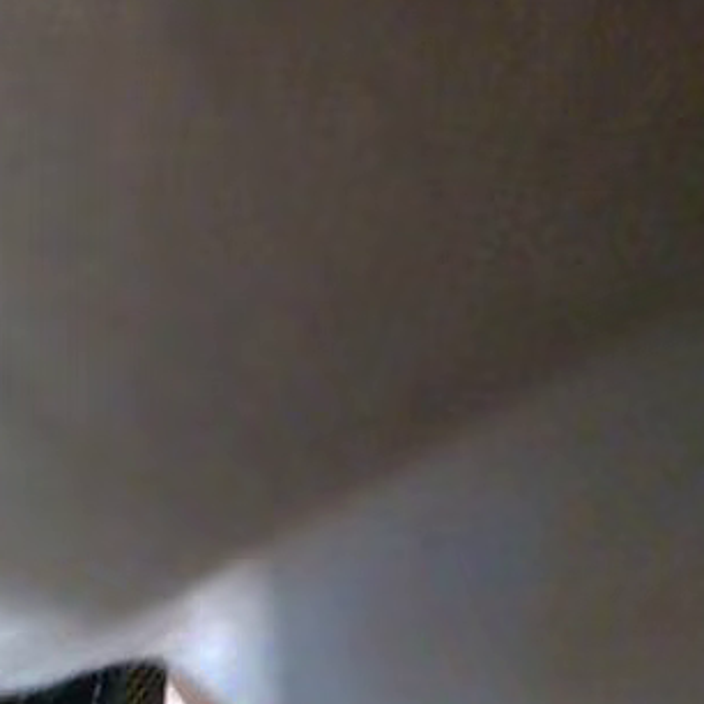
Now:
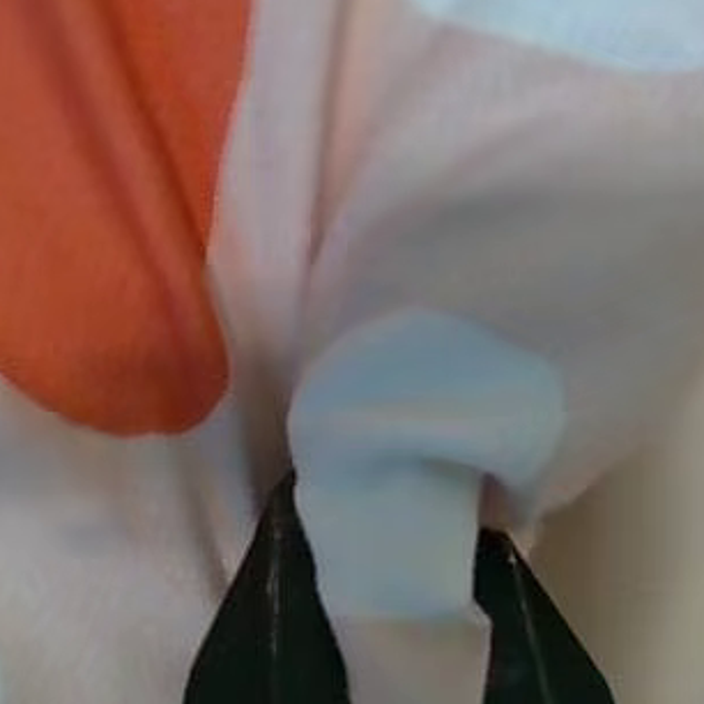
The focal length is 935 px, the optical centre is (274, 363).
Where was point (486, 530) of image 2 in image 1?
on the gripper
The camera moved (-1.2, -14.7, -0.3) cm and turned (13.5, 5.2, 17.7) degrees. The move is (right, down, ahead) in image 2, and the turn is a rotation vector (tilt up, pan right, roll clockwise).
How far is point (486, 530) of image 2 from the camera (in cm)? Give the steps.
Match in image 1: it moves with the camera, so can't triangulate
Estimated depth: about 7.7 cm
